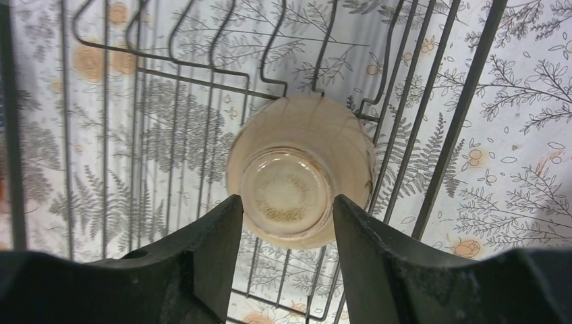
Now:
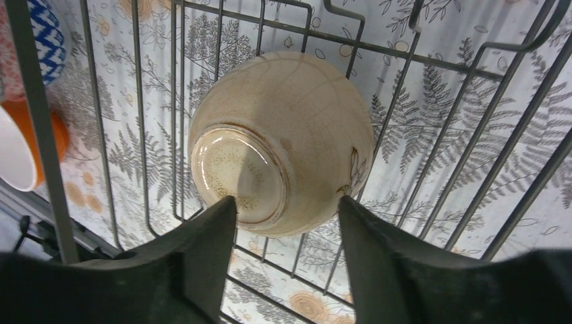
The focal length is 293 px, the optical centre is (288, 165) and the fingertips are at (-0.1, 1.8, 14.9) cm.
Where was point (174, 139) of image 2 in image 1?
[125, 183]
